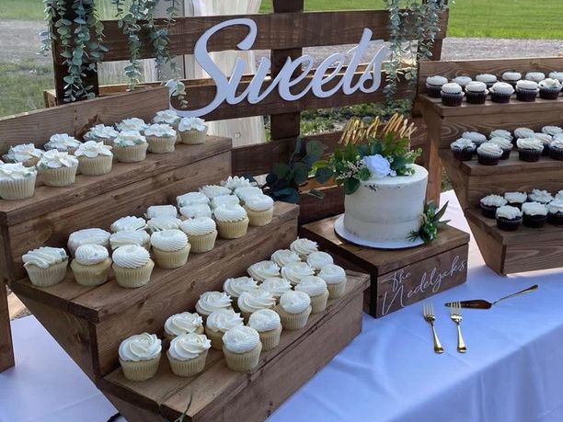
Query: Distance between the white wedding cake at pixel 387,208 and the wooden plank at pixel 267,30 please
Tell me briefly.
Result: About 1.6 ft.
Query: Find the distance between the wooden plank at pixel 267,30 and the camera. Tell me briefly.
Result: The depth is 6.3 ft.
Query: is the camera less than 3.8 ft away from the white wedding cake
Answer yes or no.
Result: no
